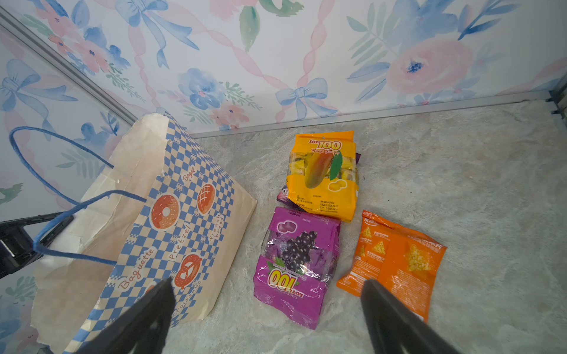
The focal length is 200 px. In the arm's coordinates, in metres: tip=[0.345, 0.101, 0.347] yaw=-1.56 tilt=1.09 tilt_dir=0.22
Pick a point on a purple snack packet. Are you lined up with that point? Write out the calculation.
Purple snack packet: at (296, 266)
Going straight down, the gripper lands at: (336, 308)
Error right in the image ~ -0.053 m
Error up in the image ~ 0.062 m
Image right, in the arm's axes = (cos(yaw), sin(yaw)) = (cos(-1.56), sin(-1.56)) = (0.011, -1.000)
Image up, in the arm's axes = (-sin(yaw), cos(yaw)) = (1.000, 0.011)
Move = error right * image right + error up * image up = -0.053 * (0.011, -1.000) + 0.062 * (1.000, 0.011) = (0.061, 0.054) m
Target = tip + move = (0.345, 0.101) + (0.061, 0.054) = (0.406, 0.155) m
Length of the move = sqrt(0.061**2 + 0.054**2) = 0.081 m
Lined up (within 0.02 m)? 0.081 >= 0.02, so no
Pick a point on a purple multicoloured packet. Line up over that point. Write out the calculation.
Purple multicoloured packet: at (282, 196)
Going straight down, the gripper lands at: (336, 308)
Error right in the image ~ -0.083 m
Error up in the image ~ 0.219 m
Image right, in the arm's axes = (cos(yaw), sin(yaw)) = (cos(-1.56), sin(-1.56)) = (0.011, -1.000)
Image up, in the arm's axes = (-sin(yaw), cos(yaw)) = (1.000, 0.011)
Move = error right * image right + error up * image up = -0.083 * (0.011, -1.000) + 0.219 * (1.000, 0.011) = (0.218, 0.085) m
Target = tip + move = (0.345, 0.101) + (0.218, 0.085) = (0.563, 0.186) m
Length of the move = sqrt(0.218**2 + 0.085**2) = 0.234 m
Lined up before the move (within 0.02 m)? 0.234 >= 0.02, so no
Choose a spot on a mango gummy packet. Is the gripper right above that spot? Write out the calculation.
Mango gummy packet: at (322, 181)
Going straight down, the gripper lands at: (336, 308)
Error right in the image ~ 0.018 m (as if seen from straight overhead; perspective puts the point's pixel left of the landing spot)
Error up in the image ~ 0.201 m
Image right, in the arm's axes = (cos(yaw), sin(yaw)) = (cos(-1.56), sin(-1.56)) = (0.011, -1.000)
Image up, in the arm's axes = (-sin(yaw), cos(yaw)) = (1.000, 0.011)
Move = error right * image right + error up * image up = 0.018 * (0.011, -1.000) + 0.201 * (1.000, 0.011) = (0.201, -0.016) m
Target = tip + move = (0.345, 0.101) + (0.201, -0.016) = (0.546, 0.085) m
Length of the move = sqrt(0.201**2 + (-0.016)**2) = 0.202 m
Lined up (within 0.02 m)? 0.202 >= 0.02, so no
